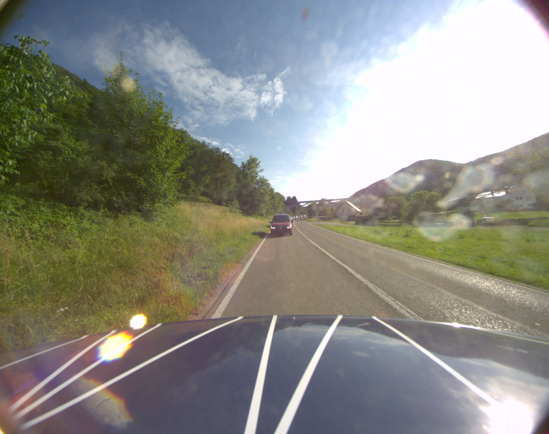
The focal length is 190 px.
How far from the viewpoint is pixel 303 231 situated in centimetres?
1963

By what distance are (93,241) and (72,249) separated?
0.84 metres

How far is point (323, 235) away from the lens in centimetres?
1529

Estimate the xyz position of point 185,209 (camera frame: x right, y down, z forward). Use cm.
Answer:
(-743, -81, 1591)

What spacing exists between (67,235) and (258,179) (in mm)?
38558

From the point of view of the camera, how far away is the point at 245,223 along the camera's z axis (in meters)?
22.8

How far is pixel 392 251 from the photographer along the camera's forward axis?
8.48 metres

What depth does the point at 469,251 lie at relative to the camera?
900 cm

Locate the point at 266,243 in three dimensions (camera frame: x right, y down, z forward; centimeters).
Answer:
(-55, 152, 1210)

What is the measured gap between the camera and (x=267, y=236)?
1604 cm

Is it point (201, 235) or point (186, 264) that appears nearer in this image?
point (186, 264)

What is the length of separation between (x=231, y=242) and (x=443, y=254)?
1086 cm

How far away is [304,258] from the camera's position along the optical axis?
7.54 metres

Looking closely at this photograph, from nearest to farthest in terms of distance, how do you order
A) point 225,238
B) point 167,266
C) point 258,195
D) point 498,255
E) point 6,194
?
point 167,266
point 6,194
point 498,255
point 225,238
point 258,195

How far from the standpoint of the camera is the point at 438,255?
26.3ft

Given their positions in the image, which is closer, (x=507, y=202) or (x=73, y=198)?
(x=73, y=198)

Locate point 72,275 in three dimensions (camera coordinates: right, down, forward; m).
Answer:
(-3.89, 1.08, 3.70)

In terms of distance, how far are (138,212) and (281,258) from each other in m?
8.32

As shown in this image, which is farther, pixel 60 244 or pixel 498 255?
pixel 498 255

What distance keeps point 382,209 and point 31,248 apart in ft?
268

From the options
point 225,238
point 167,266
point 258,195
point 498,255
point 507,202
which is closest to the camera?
point 167,266

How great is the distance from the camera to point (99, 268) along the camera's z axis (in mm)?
4435

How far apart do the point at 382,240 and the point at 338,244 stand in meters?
3.39
